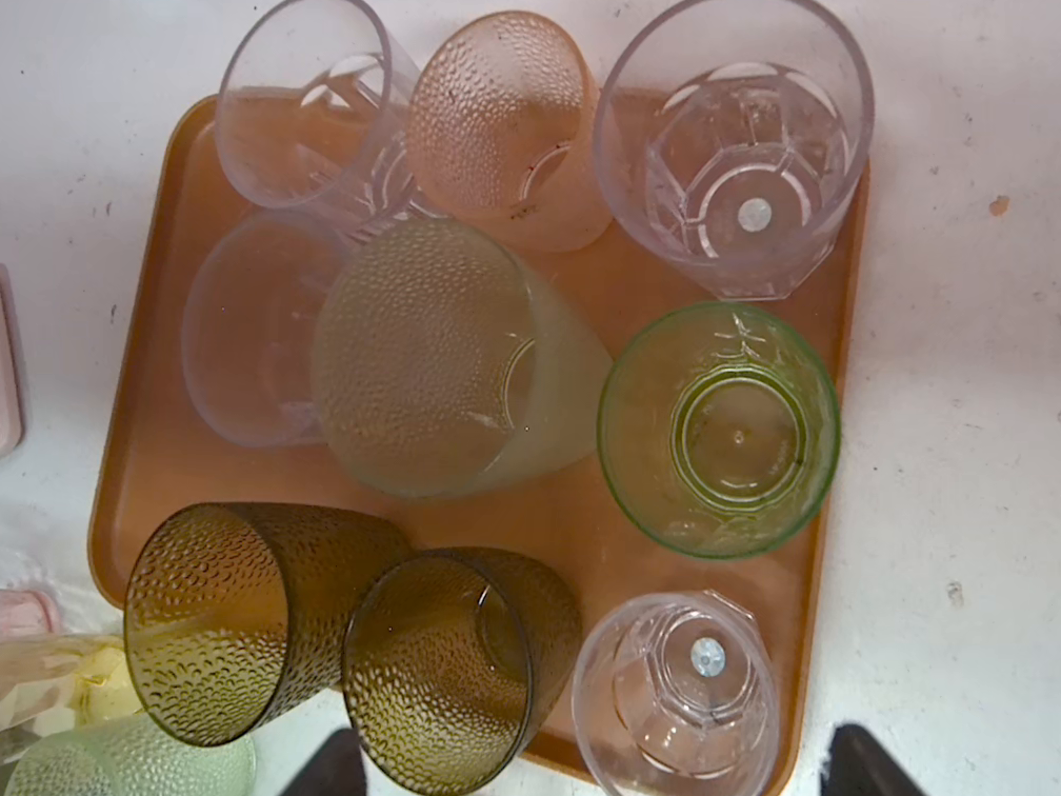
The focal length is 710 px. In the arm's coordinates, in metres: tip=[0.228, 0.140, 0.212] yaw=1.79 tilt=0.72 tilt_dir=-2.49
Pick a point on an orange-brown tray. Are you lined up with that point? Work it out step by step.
Orange-brown tray: at (558, 516)
Going straight down, the gripper lands at: (749, 587)
Offset right in the picture ≈ -0.080 m
Offset up in the picture ≈ 0.025 m
Picture right, in the arm's axes = (cos(yaw), sin(yaw)) = (cos(1.79), sin(1.79)) = (-0.217, 0.976)
Picture up, in the arm's axes = (-sin(yaw), cos(yaw)) = (-0.976, -0.217)
Move = offset right × picture right + offset up × picture up = -0.080 × (-0.217, 0.976) + 0.025 × (-0.976, -0.217) = (-0.007, -0.084) m
Goal = tip + move = (0.228, 0.140) + (-0.007, -0.084) = (0.221, 0.056) m
Distance to move = √((-0.007)² + (-0.084)²) = 0.084 m
Lined up (within 0.02 m)? 0.084 ≥ 0.02, so no
